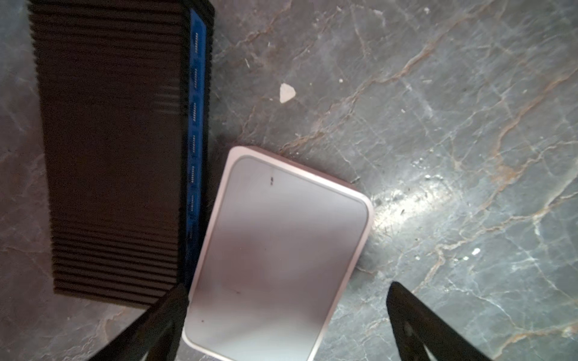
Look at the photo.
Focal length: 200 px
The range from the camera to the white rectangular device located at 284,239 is 9 cm.
